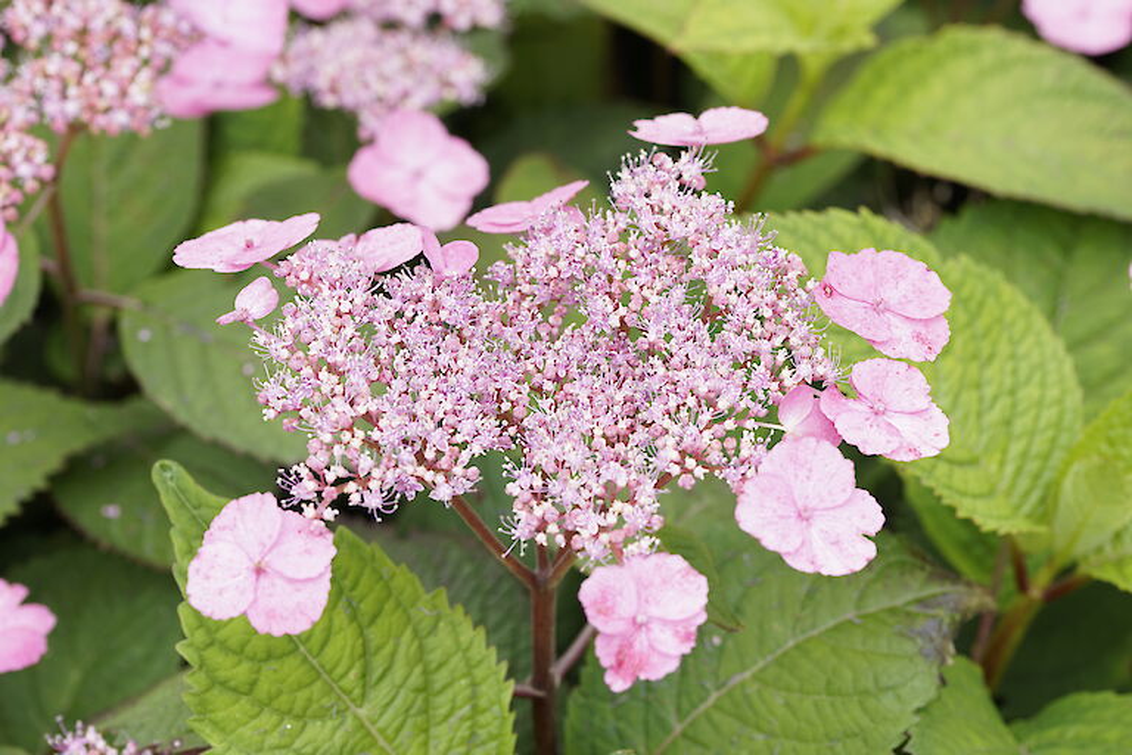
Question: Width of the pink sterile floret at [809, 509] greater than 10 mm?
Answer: Yep

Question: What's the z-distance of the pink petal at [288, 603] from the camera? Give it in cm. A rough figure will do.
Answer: The camera is 32 cm from the pink petal at [288, 603].

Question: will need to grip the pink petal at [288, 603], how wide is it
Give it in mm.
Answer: Something like 14 mm.

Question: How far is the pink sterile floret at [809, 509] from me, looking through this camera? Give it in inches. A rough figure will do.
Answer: The pink sterile floret at [809, 509] sits about 12 in away.

